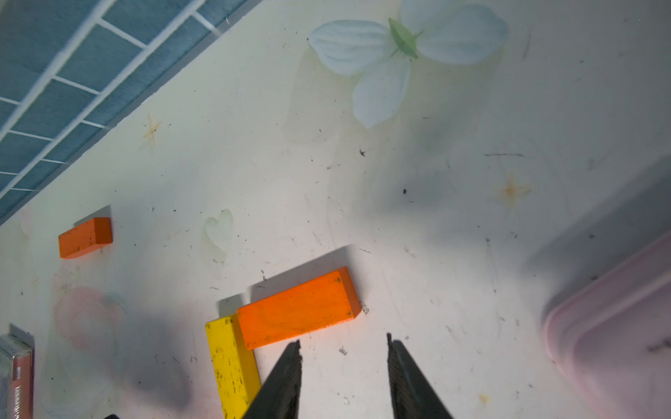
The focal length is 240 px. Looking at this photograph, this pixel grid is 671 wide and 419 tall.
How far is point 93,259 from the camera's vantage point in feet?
0.984

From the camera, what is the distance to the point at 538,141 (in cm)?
11.6

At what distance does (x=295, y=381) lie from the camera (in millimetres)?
87

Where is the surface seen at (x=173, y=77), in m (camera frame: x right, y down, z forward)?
(-0.172, -0.136, 0.247)

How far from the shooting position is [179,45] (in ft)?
0.777

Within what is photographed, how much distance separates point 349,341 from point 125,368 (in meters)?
0.280

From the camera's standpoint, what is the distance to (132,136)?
0.272 m

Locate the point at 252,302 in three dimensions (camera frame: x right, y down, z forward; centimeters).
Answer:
(-6.2, 5.8, 17.0)

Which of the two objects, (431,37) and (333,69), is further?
(333,69)

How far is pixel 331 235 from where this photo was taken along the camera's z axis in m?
0.161

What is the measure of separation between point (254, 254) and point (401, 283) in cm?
11.6

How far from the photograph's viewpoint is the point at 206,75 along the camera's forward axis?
22.1 cm

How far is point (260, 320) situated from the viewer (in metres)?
0.166

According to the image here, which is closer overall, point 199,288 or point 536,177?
point 536,177

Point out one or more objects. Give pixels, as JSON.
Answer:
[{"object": "pink rounded case", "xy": [617, 345]}]

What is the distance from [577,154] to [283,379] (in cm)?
15.3

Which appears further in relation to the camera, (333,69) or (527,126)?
(333,69)

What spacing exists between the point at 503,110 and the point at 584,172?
0.045 meters
